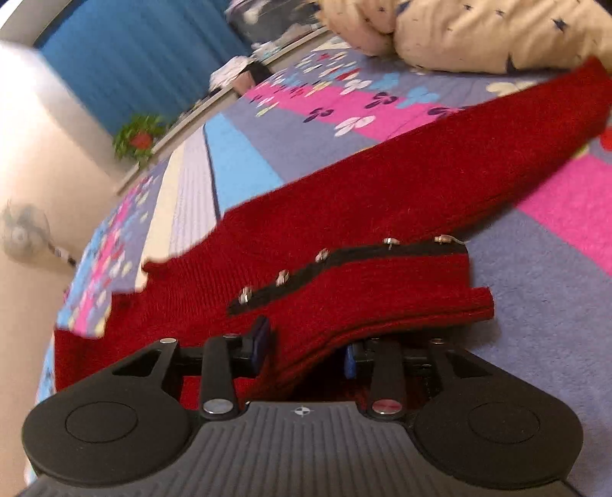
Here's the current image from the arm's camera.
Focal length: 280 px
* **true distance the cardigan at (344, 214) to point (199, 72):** 232 cm
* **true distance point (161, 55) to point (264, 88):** 149 cm
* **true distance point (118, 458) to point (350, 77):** 69 cm
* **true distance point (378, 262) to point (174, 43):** 248 cm
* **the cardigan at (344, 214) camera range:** 23 cm
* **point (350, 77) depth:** 55 cm
